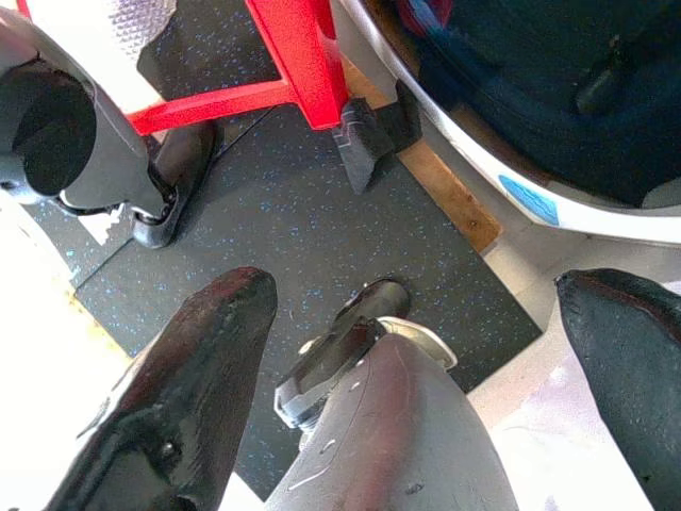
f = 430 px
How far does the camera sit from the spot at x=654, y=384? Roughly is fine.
7 centimetres
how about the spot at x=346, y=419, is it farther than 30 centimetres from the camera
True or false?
False
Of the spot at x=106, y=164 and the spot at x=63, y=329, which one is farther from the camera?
The spot at x=63, y=329
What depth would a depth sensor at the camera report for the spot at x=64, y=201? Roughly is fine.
35 centimetres
